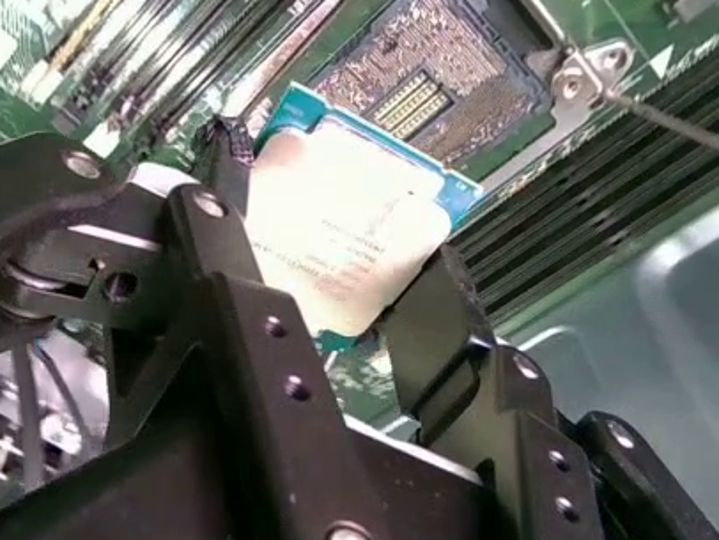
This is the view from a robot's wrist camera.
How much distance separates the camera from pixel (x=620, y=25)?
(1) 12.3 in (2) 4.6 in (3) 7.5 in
3
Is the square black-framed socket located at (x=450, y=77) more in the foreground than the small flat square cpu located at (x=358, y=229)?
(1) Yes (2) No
2
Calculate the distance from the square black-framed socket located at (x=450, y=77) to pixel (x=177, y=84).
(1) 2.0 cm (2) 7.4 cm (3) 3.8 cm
2
